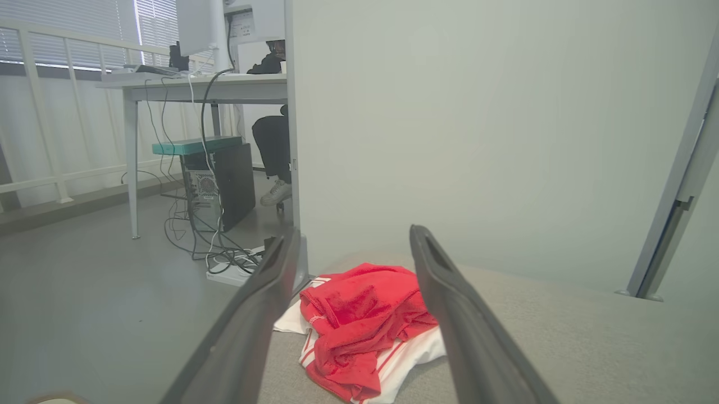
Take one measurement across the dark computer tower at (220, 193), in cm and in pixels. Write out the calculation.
True size ≈ 45.2 cm
Opposite edges: (215, 151), (226, 230)
Apparent size = √((226 - 215)² + (230 - 151)²) = 80 px
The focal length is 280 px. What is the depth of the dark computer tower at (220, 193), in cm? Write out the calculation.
Depth = focal length · true size / apparent size = 280 · 45.2 / 80 = 158.2 cm
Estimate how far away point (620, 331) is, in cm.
35.5
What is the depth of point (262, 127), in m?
1.595
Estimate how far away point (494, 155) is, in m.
0.705
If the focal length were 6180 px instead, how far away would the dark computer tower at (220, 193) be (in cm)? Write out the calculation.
Depth = focal length · true size / apparent size = 6180 · 45.2 / 80 = 3491.7 cm
